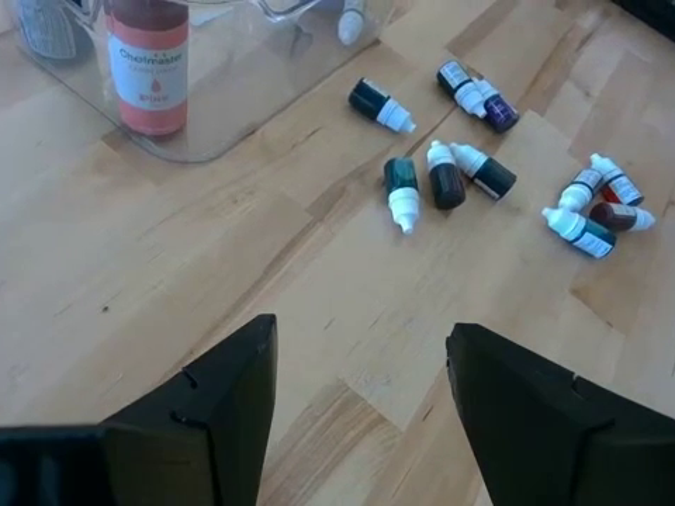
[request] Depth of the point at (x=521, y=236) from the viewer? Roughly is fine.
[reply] about 30 centimetres
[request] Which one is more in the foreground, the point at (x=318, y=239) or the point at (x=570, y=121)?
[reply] the point at (x=318, y=239)
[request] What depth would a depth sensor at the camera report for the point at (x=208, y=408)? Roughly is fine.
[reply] about 6 centimetres
